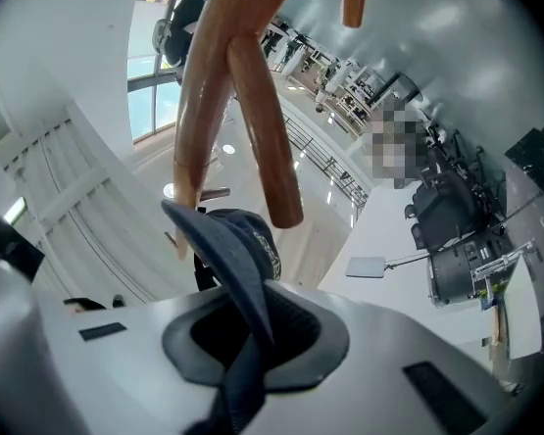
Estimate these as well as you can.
Tell me the distance from the viewpoint to the surface at (x=191, y=265). Report lengths in m.
roughly 1.55 meters
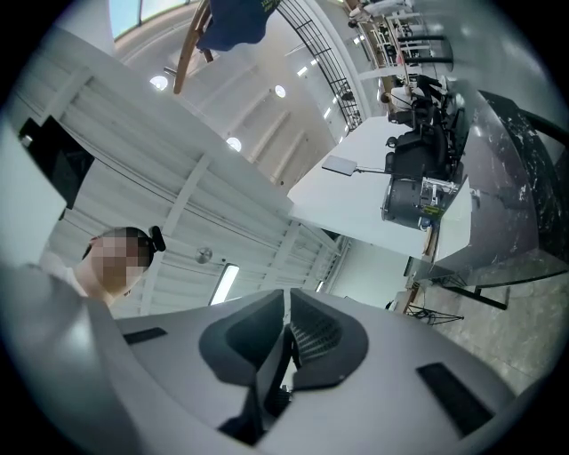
Tell me the distance from the viewpoint to the surface at (x=265, y=186). Report lengths in m.
roughly 1.93 meters
